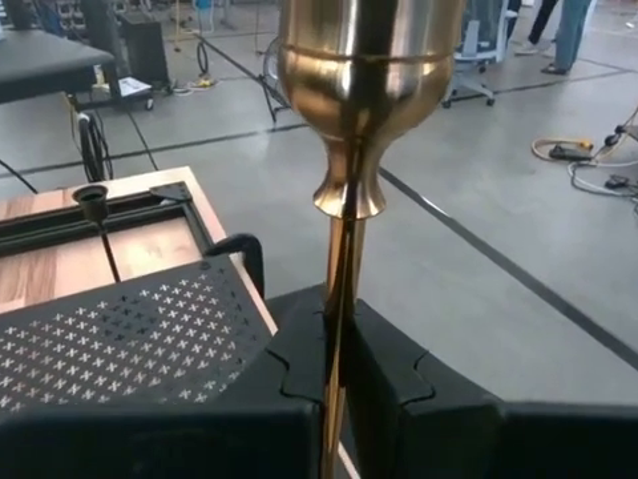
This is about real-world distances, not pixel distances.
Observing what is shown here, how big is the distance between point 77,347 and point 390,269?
1.62 m

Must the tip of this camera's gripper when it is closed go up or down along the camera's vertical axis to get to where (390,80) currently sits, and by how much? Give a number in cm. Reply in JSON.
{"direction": "up", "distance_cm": 4.6}

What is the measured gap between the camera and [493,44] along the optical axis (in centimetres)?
336.0

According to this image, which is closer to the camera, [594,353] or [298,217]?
[594,353]

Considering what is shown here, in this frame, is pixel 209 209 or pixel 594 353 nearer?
pixel 209 209

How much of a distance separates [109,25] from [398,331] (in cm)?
394.3

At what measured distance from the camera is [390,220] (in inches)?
84.41

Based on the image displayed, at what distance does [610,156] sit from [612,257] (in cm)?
115.2

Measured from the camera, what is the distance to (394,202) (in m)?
2.27

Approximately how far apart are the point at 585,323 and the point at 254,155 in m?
1.94

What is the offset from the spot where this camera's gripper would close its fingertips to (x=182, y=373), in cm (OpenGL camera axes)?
(-9.2, -6.8, -16.4)

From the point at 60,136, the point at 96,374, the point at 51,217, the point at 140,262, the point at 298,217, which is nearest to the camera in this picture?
the point at 96,374

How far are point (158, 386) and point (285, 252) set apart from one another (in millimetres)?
1648

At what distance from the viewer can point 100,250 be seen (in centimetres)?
58.7

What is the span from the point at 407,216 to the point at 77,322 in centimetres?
198.3

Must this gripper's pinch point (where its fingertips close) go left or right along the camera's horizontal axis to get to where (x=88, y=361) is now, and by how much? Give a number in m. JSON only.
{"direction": "left", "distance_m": 0.156}

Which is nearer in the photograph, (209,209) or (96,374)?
(96,374)

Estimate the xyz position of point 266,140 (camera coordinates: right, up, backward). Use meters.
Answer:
(-0.359, 0.667, -2.903)

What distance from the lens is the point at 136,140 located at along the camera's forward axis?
2.84 meters

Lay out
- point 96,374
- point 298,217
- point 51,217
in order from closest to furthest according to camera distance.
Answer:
point 96,374, point 51,217, point 298,217

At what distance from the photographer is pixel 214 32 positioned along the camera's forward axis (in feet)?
16.70

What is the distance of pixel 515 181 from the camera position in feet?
8.20

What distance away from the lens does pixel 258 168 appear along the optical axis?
2.57 m

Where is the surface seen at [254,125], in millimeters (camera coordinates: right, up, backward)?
(-468, 814, -3080)

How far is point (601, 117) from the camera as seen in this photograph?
130.73 inches

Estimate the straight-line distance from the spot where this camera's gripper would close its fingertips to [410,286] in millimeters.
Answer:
1688

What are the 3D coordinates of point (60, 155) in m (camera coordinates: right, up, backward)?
(-1.669, 0.544, -2.670)
